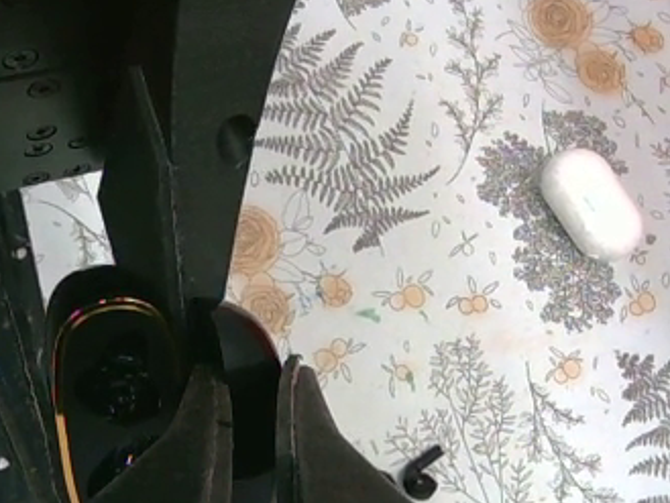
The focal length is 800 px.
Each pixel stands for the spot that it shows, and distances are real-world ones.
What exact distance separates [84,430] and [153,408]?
13 mm

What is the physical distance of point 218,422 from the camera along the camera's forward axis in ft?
0.378

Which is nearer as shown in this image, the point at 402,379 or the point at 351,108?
the point at 402,379

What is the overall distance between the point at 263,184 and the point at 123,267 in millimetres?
301

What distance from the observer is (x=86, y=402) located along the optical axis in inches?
5.67

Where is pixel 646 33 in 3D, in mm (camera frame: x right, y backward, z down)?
(189, -509, -133)

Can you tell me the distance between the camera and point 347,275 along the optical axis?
44.5 centimetres

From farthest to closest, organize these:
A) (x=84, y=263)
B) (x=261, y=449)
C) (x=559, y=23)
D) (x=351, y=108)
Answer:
(x=559, y=23)
(x=351, y=108)
(x=84, y=263)
(x=261, y=449)

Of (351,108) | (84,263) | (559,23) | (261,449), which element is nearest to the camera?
(261,449)

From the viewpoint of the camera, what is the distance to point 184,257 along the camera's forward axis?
14.7 centimetres

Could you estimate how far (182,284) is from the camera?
0.485ft

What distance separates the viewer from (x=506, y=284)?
1.494 ft

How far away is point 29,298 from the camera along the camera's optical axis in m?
0.419

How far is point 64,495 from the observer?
150 millimetres

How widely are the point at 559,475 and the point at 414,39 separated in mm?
262

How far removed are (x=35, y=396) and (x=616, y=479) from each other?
37.0 cm

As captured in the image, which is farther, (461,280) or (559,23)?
(559,23)

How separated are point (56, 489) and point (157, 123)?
0.074 meters

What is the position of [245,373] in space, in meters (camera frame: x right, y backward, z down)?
(-0.016, -0.139, 0.021)

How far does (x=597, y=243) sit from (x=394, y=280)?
11.2cm

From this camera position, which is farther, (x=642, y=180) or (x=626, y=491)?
(x=642, y=180)

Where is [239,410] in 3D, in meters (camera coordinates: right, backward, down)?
(-0.017, -0.137, 0.028)

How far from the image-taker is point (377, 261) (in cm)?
44.9
